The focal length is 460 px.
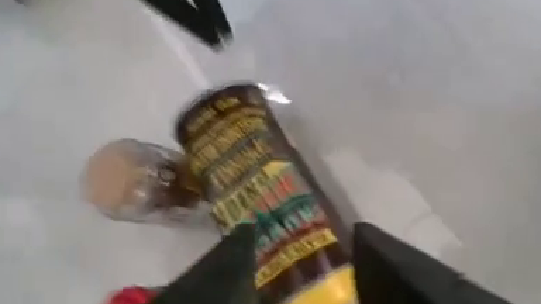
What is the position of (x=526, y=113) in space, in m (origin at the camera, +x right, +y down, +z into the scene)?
(0.107, -0.016, 0.194)

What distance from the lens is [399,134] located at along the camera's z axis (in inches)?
8.48

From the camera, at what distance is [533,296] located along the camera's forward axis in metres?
0.18

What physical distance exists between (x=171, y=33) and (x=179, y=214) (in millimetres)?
120

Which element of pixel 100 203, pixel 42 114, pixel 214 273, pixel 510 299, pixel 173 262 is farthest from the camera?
pixel 42 114

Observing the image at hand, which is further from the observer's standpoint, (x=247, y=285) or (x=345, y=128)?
(x=345, y=128)

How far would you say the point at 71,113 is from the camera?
1.047 ft

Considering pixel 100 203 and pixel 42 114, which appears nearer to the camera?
pixel 100 203

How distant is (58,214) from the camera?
304 mm

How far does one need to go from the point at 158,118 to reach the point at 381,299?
8.70 inches

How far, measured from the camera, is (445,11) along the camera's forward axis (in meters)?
0.22

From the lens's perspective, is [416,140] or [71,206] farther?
[71,206]

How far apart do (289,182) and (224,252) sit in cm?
10.1

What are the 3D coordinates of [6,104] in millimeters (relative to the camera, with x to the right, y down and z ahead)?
(-206, -37, 355)

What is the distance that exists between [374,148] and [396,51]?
0.160ft

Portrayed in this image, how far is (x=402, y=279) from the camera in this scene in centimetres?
7.6

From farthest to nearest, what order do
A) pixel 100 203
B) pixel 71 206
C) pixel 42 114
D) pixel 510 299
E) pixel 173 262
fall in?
pixel 42 114, pixel 71 206, pixel 173 262, pixel 100 203, pixel 510 299

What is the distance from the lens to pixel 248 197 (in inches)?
7.29

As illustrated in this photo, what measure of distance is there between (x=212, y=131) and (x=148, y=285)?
0.372ft

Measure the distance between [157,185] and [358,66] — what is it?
0.12 metres

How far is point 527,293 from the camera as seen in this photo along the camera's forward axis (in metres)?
0.18

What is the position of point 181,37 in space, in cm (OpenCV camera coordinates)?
(-5.6, -7.2, 28.8)

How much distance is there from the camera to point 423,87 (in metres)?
0.21
